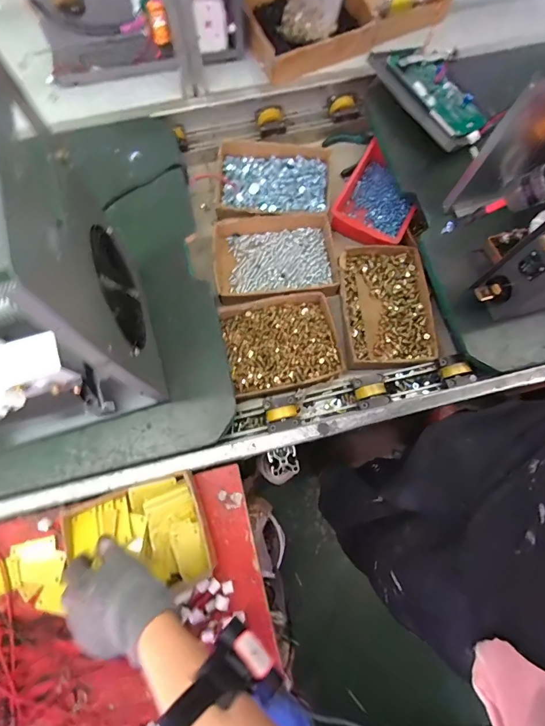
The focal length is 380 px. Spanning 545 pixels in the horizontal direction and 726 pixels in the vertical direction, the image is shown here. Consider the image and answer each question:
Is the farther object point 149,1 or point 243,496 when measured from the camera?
point 149,1

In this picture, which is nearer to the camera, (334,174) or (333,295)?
(333,295)

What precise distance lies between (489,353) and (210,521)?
493 millimetres

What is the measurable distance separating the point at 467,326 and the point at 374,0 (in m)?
0.875

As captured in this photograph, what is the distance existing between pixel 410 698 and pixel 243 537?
3.429ft

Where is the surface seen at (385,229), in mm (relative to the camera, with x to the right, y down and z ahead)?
(222, -263, 744)

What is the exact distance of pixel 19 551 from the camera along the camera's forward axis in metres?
0.526

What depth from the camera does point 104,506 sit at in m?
0.511

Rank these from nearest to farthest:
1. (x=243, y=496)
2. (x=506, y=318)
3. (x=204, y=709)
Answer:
(x=204, y=709), (x=243, y=496), (x=506, y=318)

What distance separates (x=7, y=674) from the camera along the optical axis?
0.475 metres

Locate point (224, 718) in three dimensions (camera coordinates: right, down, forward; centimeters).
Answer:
(-3.6, 27.1, 28.8)

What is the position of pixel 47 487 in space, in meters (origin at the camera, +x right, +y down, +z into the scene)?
(-0.320, 0.177, 0.537)

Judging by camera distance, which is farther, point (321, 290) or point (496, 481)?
point (321, 290)

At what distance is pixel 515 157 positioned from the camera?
0.637 m

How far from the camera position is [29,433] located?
0.548 m

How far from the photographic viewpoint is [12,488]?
53.4cm

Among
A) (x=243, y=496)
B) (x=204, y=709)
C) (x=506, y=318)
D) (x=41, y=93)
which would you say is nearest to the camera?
(x=204, y=709)

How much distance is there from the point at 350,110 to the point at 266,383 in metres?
0.601

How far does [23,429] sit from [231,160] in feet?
1.985

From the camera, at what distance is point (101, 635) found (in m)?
0.358

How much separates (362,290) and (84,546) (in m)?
0.579

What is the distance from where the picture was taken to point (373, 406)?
0.602 metres

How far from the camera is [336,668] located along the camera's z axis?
116.0 centimetres
